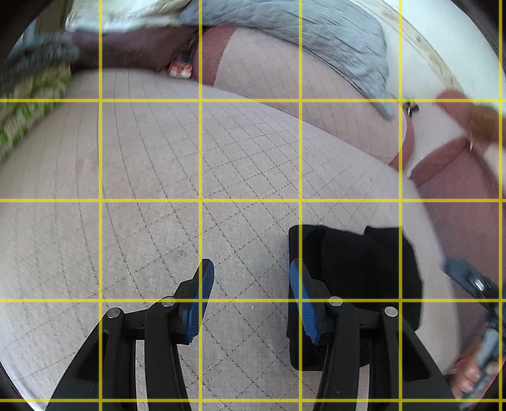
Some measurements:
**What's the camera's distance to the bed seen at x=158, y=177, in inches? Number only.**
8

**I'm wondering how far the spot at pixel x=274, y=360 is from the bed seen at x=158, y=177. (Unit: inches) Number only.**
9

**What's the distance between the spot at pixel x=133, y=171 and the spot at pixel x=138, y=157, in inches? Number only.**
1

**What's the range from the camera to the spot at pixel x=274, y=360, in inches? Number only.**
5

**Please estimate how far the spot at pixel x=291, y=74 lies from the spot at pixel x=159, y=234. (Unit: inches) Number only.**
19

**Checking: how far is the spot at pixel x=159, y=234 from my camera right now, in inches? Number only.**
7

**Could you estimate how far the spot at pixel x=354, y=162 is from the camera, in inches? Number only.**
16

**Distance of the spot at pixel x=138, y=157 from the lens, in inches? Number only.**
8

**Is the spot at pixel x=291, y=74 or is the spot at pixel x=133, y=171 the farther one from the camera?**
spot at pixel x=291, y=74

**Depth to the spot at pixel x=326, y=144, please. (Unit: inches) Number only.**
16

